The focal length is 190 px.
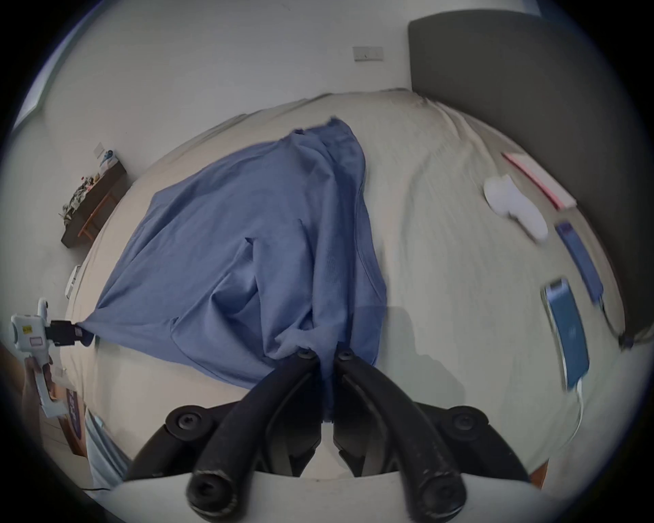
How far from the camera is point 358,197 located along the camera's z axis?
0.251 meters

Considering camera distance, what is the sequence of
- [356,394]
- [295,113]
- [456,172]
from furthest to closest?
[295,113] > [456,172] > [356,394]

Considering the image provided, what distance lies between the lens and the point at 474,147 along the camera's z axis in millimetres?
330

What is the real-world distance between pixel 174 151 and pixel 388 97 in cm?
134.9

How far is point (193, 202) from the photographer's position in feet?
0.921

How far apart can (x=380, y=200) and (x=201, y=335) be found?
0.278 meters

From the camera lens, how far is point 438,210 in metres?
0.234

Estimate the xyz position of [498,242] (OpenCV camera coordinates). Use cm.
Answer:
(22.6, -2.6, 19.0)

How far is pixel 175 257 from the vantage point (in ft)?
0.745

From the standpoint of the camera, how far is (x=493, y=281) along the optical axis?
0.165m

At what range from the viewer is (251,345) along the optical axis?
6.34 inches

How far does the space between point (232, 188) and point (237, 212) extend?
68 mm

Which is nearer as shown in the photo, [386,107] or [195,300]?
[195,300]

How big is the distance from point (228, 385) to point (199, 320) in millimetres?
72

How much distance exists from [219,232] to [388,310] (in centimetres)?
23.3

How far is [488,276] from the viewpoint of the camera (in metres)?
0.170

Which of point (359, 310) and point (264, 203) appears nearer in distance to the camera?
point (359, 310)

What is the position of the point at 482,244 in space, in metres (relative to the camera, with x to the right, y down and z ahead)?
(0.196, -0.021, 0.193)

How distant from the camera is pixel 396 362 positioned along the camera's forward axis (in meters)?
0.146

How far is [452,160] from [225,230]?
42.9 cm

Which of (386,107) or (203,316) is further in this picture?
(386,107)

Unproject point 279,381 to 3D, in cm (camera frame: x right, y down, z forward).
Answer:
(-2.0, 4.9, 6.8)

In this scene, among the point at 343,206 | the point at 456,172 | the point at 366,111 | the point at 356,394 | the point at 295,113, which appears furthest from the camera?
the point at 295,113
